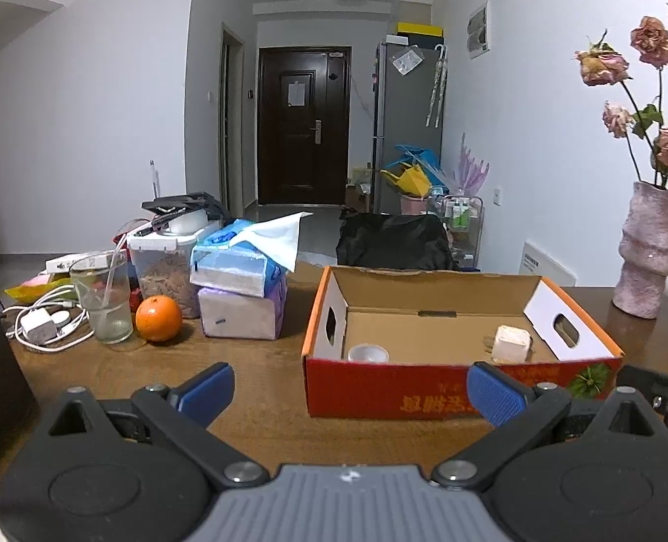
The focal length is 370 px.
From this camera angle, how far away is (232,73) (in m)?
3.524

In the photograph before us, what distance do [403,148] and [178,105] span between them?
167.9 cm

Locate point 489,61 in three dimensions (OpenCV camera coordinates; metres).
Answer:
(0.879, -1.217, 1.725)

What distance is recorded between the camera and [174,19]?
2.036 meters

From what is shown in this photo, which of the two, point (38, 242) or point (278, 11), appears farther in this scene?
point (278, 11)

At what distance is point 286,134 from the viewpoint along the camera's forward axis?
14.585 ft

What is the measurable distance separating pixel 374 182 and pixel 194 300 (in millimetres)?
2744

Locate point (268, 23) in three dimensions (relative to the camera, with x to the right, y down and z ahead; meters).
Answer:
(-0.876, -3.144, 3.835)

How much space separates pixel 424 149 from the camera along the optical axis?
2.532 meters

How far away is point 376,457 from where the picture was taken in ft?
0.927

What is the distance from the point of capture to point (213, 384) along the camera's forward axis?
121mm

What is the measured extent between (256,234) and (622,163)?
1.048 meters

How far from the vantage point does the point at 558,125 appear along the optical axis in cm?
115.1

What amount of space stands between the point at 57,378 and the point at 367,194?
3.720m

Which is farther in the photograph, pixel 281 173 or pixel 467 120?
pixel 281 173

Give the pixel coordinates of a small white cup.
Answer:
(368, 352)

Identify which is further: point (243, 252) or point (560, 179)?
point (560, 179)

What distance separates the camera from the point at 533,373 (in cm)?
29.0
